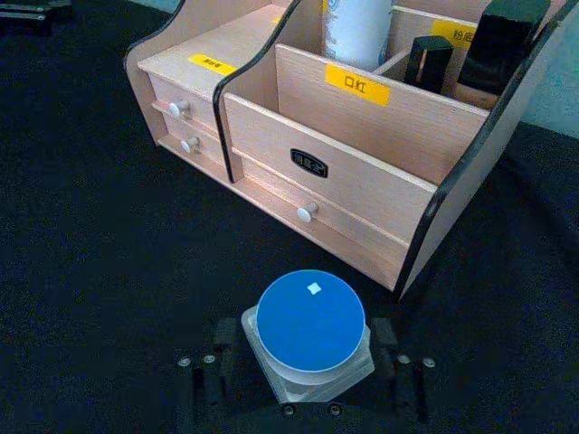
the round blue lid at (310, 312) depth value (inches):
7
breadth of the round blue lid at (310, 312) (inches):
2
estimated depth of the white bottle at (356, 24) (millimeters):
231
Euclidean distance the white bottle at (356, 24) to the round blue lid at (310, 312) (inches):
7
